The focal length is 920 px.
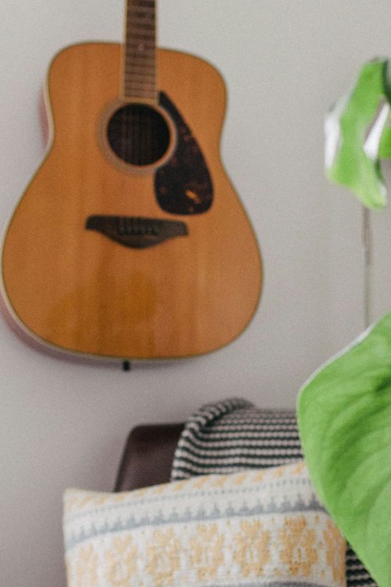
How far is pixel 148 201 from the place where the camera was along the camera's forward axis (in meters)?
1.60

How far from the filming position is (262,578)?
118 cm

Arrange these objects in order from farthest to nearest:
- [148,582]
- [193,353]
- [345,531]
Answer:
[193,353], [148,582], [345,531]

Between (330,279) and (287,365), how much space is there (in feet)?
0.65

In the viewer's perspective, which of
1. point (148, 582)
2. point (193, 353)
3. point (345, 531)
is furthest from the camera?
point (193, 353)

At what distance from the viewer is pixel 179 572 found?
121cm

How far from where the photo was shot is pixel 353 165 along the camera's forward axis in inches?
23.7

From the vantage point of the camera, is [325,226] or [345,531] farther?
[325,226]

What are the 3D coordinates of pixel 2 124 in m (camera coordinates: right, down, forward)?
(-0.35, -0.30, 1.70)

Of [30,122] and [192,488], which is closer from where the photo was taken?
[192,488]

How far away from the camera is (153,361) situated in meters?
1.63

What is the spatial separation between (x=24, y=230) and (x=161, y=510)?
1.74 feet

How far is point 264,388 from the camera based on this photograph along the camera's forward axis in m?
1.78

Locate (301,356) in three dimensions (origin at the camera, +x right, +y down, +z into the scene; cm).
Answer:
(21, 12, 181)

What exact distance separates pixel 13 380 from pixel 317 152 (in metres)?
0.75

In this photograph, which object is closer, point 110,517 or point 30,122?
point 110,517

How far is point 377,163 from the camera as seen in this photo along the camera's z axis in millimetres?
602

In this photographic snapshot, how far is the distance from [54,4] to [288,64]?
47 cm

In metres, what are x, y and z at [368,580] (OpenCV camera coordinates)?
(0.25, 0.41, 1.30)

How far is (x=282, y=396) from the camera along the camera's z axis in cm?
179

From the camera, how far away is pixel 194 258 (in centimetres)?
162

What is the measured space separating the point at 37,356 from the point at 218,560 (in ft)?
1.99

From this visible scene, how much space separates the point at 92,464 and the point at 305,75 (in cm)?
88
